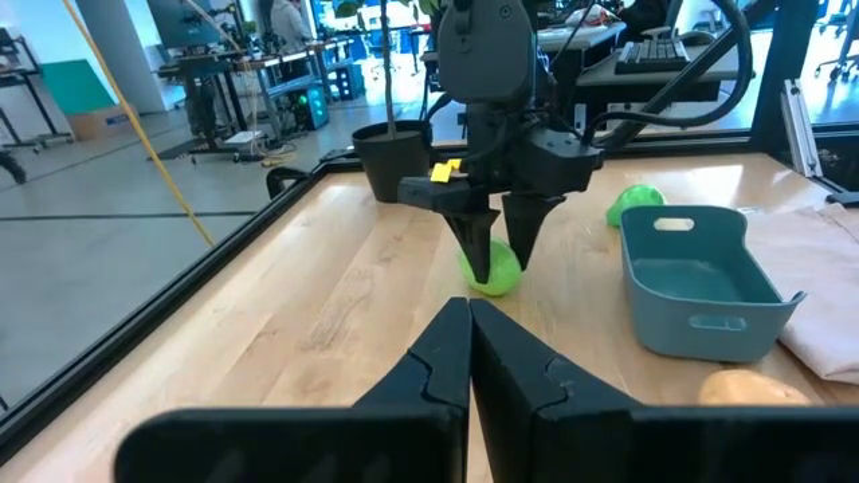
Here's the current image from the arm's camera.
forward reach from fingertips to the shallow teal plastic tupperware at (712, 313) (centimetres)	15.6
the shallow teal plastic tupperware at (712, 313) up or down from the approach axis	down
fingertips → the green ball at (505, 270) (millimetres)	291
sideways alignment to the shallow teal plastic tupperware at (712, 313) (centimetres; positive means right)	+17.3
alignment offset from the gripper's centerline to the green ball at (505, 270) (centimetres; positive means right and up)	[+5.4, -10.0]
